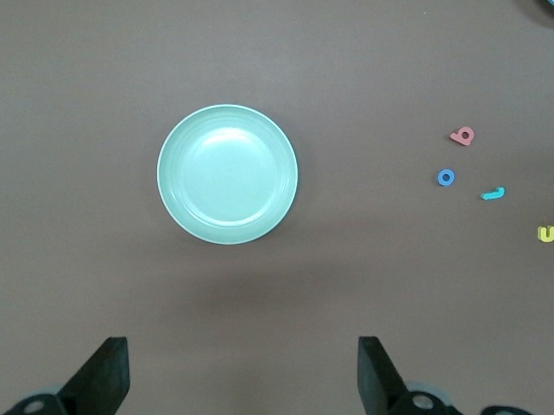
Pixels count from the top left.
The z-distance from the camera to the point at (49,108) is 0.544 m.
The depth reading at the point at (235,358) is 0.619 m.
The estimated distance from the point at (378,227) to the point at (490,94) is 0.255 m.
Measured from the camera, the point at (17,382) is 0.608 m away.
